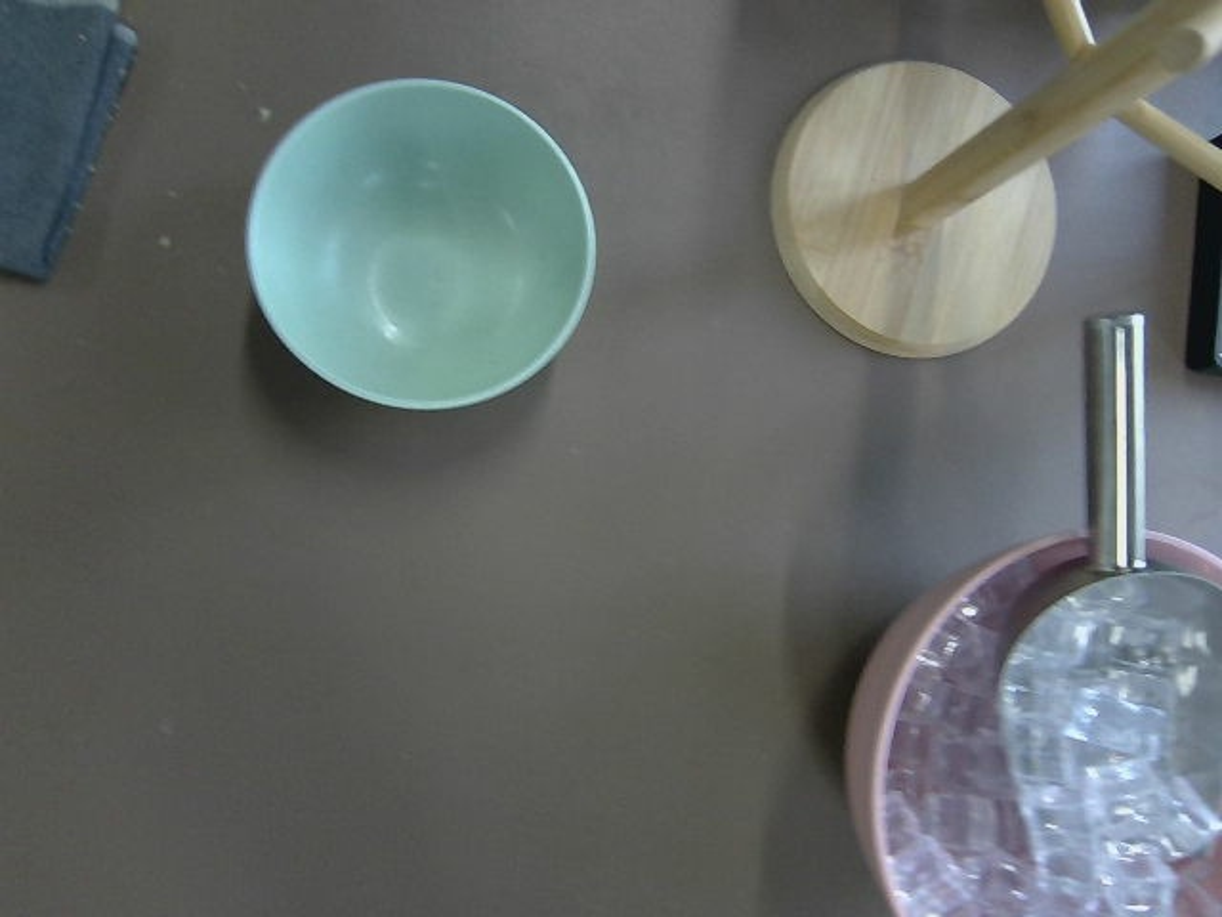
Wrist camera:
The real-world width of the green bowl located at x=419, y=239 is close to 13.7 centimeters.
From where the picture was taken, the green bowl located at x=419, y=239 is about 39.2 centimeters away.
